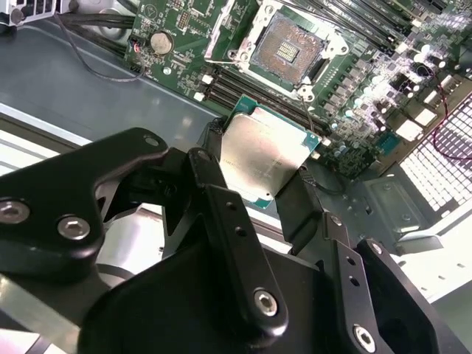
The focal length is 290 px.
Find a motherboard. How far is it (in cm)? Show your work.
Location: (355, 70)
Edge pixels: (169, 89), (453, 89)
Span in the image = 453 − 169 = 284 px
Actual span ≈ 28.8 cm
Depth = focal length × actual span / span in the image = 290 × 28.8 / 284 = 29.4 cm
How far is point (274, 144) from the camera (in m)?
0.149
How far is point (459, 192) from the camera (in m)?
0.242
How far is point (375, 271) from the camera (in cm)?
10.5
